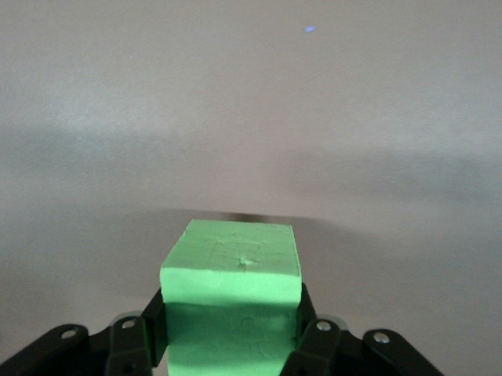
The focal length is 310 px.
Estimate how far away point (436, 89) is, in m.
0.199
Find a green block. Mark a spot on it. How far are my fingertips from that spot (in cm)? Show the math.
Where the fingertips would meet: pixel (234, 306), depth ≈ 16.4 cm
Green block: pixel (230, 276), depth ≈ 12.4 cm
Ahead = object depth - fingertip depth = 12.4 - 16.4 = -4.0 cm
Right of the fingertips ≈ 0.1 cm
Down from the fingertips ≈ -2.8 cm
Total distance = √(ahead² + right² + down²) = √((-4.0)² + 0.1² + (-2.8)²) = 4.9 cm
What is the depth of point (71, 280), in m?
0.235
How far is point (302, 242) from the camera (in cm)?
21.9
